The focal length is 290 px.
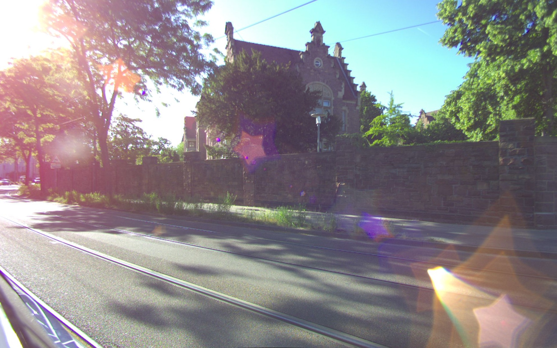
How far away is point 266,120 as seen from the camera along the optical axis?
68.0 ft

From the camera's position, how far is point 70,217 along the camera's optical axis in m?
11.6

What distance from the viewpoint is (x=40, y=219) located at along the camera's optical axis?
37.0 ft

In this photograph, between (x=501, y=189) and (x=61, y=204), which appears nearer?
(x=501, y=189)

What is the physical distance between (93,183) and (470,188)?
1065 inches

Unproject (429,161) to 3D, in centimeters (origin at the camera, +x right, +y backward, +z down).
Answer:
(472, -882, -34)

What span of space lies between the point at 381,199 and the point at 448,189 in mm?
1977

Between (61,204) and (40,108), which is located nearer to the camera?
(61,204)

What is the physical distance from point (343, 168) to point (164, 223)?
657 centimetres

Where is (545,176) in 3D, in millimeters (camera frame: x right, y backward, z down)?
(6769, -7211, 86)

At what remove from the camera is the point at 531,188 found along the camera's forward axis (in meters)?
7.33

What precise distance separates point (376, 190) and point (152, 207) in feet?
30.6

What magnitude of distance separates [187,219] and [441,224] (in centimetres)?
819

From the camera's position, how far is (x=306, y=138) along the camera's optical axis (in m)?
19.3

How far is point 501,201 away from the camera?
25.4ft

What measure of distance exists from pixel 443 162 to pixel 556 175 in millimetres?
2473

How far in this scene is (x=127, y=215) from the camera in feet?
40.6

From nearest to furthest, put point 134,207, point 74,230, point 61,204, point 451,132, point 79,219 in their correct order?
1. point 74,230
2. point 79,219
3. point 134,207
4. point 61,204
5. point 451,132

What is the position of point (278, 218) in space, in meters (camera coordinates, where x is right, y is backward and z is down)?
(0.13, -8.80, 1.34)

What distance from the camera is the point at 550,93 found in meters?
14.0

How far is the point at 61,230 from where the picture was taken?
339 inches

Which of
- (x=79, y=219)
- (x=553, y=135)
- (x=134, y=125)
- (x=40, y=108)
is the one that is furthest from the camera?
(x=134, y=125)

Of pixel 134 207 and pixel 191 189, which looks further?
pixel 191 189
